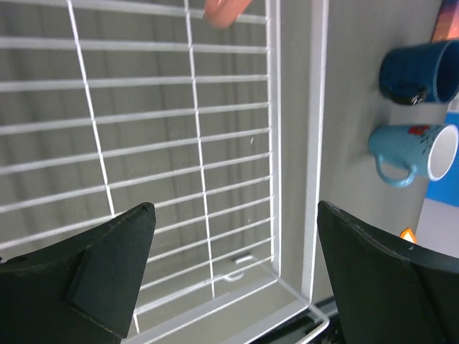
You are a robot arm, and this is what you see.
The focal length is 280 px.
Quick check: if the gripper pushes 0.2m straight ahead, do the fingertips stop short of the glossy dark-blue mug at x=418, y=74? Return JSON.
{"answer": true}
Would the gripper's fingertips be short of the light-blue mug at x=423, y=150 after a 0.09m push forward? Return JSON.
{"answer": true}
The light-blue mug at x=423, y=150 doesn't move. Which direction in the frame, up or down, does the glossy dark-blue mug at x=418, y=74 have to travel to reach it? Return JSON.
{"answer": "down"}
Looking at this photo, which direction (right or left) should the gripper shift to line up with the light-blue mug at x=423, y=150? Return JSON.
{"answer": "right"}
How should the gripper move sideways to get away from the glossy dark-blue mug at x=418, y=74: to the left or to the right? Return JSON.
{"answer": "left"}
